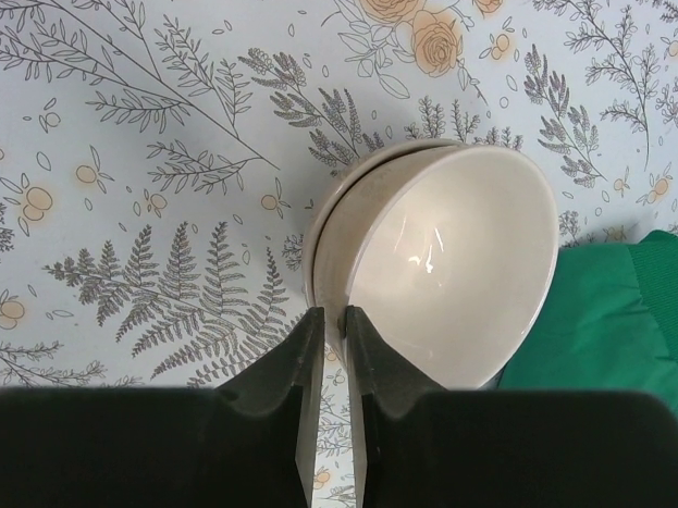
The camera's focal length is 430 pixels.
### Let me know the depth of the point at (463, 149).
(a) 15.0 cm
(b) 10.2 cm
(a) 15.0 cm

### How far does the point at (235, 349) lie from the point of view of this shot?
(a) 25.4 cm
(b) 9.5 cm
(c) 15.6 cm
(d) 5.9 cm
(a) 25.4 cm

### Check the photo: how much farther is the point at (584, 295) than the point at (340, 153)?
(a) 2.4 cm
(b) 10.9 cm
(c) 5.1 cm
(c) 5.1 cm

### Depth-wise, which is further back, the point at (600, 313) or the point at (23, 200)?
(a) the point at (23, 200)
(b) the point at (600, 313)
(b) the point at (600, 313)

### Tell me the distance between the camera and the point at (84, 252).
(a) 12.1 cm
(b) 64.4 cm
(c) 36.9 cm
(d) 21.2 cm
(d) 21.2 cm

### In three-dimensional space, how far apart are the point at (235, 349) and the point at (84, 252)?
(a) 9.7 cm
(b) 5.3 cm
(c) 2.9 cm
(a) 9.7 cm

